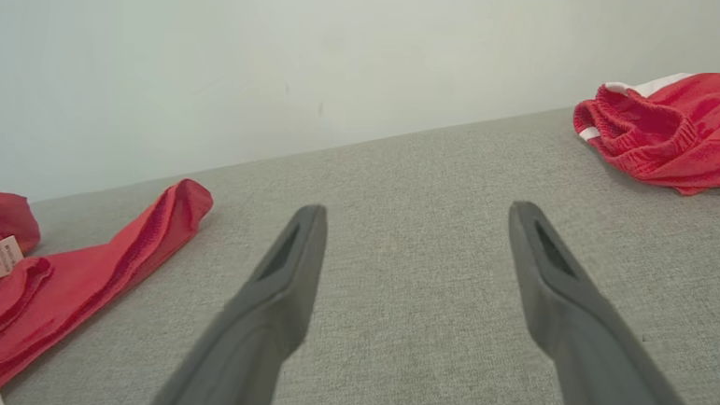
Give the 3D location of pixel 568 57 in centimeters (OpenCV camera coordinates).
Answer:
(27.2, -19.2, 56.4)

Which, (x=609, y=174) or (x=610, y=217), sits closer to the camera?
(x=610, y=217)

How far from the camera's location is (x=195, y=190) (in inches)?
14.31

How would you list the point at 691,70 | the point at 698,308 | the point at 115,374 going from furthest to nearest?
the point at 691,70 → the point at 115,374 → the point at 698,308

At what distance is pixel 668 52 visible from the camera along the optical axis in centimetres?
54.1

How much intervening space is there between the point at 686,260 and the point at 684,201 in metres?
0.06

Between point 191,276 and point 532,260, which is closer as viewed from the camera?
point 532,260

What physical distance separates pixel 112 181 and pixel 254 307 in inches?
28.87

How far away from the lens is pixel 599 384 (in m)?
0.06

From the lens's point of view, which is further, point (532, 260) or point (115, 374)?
point (115, 374)

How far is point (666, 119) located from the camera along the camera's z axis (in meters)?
0.28

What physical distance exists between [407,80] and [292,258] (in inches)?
21.50

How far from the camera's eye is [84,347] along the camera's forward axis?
0.29 metres

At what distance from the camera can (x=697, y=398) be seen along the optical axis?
0.17 metres

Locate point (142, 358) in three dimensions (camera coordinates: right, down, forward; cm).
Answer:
(-11.8, 8.6, 27.0)

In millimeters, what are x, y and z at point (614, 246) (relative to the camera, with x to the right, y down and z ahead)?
(147, 26, 245)

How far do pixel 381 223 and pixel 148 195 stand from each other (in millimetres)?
266

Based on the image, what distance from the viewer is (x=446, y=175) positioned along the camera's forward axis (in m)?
0.36

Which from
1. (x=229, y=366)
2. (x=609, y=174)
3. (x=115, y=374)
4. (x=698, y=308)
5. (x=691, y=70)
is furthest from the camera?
(x=691, y=70)

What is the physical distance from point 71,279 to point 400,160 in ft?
0.85

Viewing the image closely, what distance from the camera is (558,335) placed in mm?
77

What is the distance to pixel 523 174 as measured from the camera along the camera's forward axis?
0.33m

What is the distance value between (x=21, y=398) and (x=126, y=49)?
0.49m
